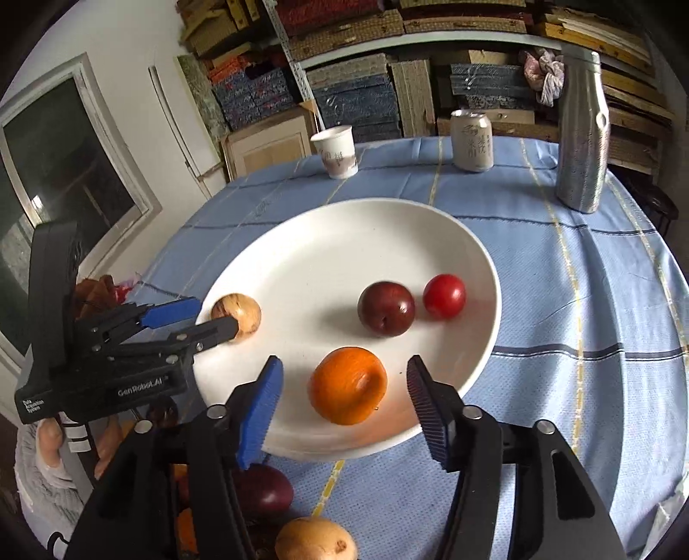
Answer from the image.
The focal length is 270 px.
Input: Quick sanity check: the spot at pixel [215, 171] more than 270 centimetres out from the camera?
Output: No
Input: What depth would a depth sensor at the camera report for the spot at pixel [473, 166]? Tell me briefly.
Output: Around 32.6 centimetres.
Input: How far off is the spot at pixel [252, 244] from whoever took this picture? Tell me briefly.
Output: Its depth is about 27.9 centimetres.
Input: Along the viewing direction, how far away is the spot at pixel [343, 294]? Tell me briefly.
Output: Roughly 23.4 centimetres from the viewpoint.
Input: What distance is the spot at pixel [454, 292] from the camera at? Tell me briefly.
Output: The camera is 17.0 centimetres from the spot at pixel [454, 292].
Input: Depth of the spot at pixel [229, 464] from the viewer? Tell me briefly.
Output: The camera is 5.8 centimetres from the spot at pixel [229, 464].
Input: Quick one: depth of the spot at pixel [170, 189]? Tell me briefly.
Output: I'd say 112.9 centimetres.
